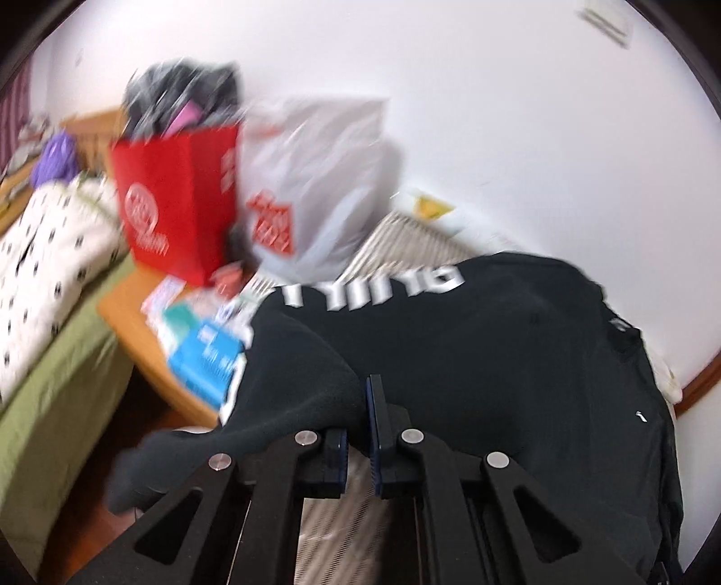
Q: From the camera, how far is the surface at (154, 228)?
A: approx. 0.332 m
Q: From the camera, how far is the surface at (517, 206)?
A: approx. 0.343 m
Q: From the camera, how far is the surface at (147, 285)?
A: approx. 0.398 m
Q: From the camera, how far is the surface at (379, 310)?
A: approx. 0.246 m
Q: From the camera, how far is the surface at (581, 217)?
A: approx. 0.301 m
